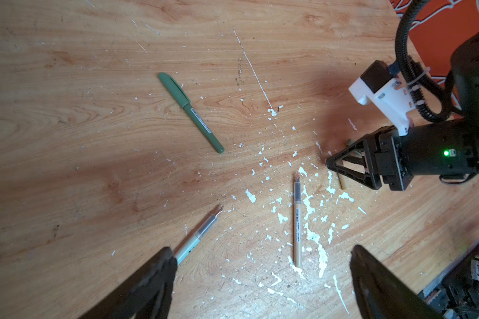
The left/right displacement of the dark green pen at pixel (174,90) relative to the tool tip is 11.9 cm left.
The gap from the gripper tips to the tan pen at pixel (297,205) is around 18.3 cm.
In the wrist view, the vertical jog that puts the tool tip in line with the dark green pen at pixel (174,90) is 4.8 cm up.
The remaining forward travel before the fingers are even with the dark green pen at pixel (174,90) is 20.9 cm.
